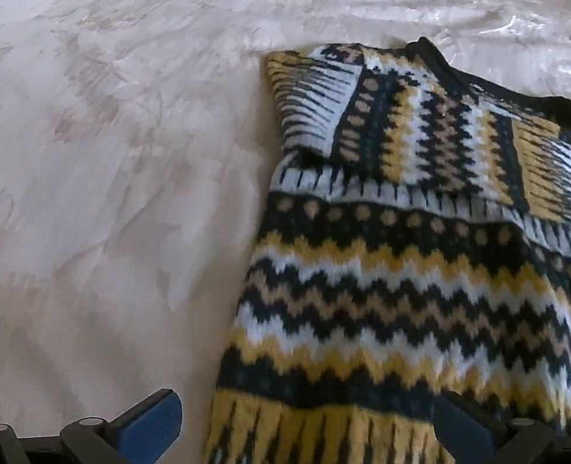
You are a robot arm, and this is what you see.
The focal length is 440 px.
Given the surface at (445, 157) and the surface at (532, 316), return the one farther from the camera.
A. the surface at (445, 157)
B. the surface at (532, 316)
A

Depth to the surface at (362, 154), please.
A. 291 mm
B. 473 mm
A

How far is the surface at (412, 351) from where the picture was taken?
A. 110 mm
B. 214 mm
B

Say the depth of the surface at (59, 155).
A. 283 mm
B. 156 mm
A

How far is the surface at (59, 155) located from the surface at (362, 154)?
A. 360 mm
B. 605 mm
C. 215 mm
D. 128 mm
C

